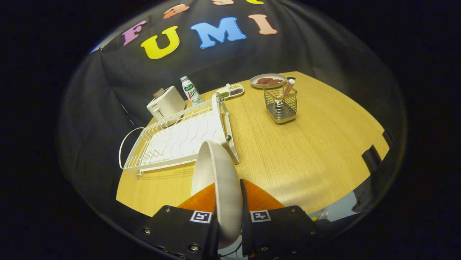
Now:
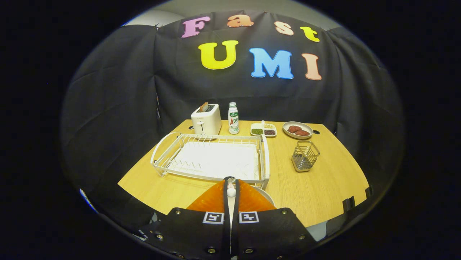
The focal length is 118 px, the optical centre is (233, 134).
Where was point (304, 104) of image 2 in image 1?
[269, 59]
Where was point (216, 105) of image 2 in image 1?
[171, 87]
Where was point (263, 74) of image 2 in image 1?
[212, 43]
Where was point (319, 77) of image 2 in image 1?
[274, 31]
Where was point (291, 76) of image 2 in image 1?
[244, 36]
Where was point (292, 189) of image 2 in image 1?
[278, 148]
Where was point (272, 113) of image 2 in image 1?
[238, 75]
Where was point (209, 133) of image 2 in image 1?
[168, 115]
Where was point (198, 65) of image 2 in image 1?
[146, 60]
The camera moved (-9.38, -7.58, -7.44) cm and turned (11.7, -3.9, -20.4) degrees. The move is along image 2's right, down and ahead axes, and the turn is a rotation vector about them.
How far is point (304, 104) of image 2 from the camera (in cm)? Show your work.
Same point in image 1: (269, 59)
Lens distortion: too large to triangulate
Estimated depth ≈ 85.0 cm
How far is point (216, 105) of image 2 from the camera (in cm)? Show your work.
Same point in image 1: (171, 87)
Lens distortion: too large to triangulate
Estimated depth ≈ 67.9 cm
